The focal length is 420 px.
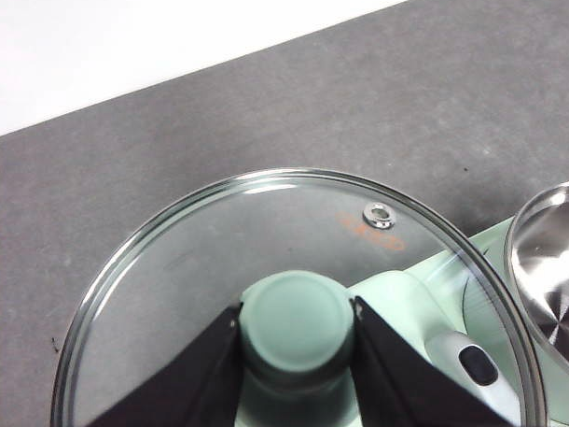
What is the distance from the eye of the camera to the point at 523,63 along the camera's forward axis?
0.562m

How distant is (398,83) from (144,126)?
1.071 ft

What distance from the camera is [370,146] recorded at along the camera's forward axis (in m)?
0.498

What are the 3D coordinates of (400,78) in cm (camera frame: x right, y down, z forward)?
(15.2, -17.6, 55.2)

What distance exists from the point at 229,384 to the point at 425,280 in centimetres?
9.0

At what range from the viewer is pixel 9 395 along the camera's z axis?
37.0 centimetres

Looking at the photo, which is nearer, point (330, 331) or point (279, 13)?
point (330, 331)

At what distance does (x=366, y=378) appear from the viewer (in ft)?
0.317

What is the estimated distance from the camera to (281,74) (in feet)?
1.846

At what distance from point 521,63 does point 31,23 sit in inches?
23.07

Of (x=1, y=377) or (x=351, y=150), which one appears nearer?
(x=1, y=377)

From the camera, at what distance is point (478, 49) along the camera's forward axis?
57.6cm

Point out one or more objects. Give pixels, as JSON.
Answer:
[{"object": "glass lid", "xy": [272, 239]}, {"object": "small steamer", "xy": [556, 277]}]

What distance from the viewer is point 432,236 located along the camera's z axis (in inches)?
6.41

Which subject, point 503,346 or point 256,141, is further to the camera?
point 256,141

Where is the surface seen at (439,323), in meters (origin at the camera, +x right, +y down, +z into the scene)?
(0.058, 0.041, 0.159)

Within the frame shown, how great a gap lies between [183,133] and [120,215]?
125 millimetres

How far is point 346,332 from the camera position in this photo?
0.335ft
